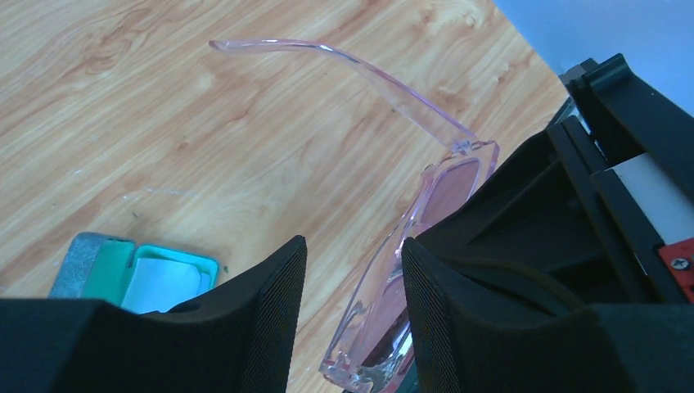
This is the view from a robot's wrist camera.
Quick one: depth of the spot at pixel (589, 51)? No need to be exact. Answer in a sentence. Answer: The estimated depth of the spot at pixel (589, 51) from the camera is 0.47m.
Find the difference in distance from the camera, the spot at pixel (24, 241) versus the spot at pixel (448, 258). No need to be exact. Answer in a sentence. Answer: The additional distance from the camera to the spot at pixel (24, 241), beyond the spot at pixel (448, 258), is 0.13m.
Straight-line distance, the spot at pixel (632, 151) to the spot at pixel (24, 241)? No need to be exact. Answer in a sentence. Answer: The spot at pixel (632, 151) and the spot at pixel (24, 241) are 0.38m apart.
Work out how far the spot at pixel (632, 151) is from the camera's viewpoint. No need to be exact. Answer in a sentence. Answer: In camera coordinates, the spot at pixel (632, 151) has a depth of 0.11m.
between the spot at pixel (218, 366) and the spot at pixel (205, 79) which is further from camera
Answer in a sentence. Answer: Between the spot at pixel (205, 79) and the spot at pixel (218, 366), the one that lies farther from the camera is the spot at pixel (205, 79).
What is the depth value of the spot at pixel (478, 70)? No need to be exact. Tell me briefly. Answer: The spot at pixel (478, 70) sits 0.43m from the camera.
